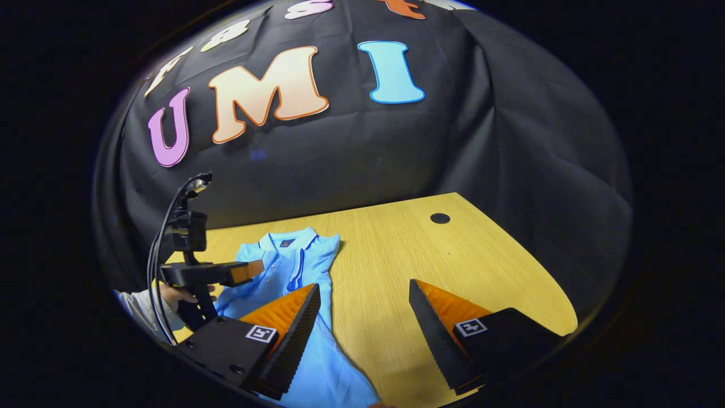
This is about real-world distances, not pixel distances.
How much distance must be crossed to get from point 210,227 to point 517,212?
1275mm

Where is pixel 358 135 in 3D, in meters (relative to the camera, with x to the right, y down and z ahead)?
(-0.012, -0.221, 0.449)

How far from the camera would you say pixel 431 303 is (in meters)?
0.099

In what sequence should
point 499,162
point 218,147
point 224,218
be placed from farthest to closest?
1. point 499,162
2. point 224,218
3. point 218,147

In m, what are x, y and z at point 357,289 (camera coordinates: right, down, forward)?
(-0.009, 0.163, 0.293)

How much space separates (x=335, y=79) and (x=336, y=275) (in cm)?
53.8

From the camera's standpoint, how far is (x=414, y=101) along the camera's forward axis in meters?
0.416

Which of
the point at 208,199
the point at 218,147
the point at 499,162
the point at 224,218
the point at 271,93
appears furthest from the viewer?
the point at 499,162

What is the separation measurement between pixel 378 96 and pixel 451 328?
0.532 m

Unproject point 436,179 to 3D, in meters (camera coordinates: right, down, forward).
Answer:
(0.249, -0.112, 0.567)

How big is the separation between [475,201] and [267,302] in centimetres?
78.6

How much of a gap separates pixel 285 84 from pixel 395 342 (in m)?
0.660

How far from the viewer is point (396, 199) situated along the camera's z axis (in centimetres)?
57.7

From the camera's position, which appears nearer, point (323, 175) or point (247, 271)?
point (247, 271)

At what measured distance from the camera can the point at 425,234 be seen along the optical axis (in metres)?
0.407

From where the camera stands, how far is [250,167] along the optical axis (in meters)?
0.438

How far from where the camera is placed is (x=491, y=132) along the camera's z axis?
503 millimetres

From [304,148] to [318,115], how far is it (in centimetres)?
10.9

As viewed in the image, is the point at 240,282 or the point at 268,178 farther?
the point at 268,178

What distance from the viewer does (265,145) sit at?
16.35 inches

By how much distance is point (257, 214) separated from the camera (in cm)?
52.8

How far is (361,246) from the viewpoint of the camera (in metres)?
0.399
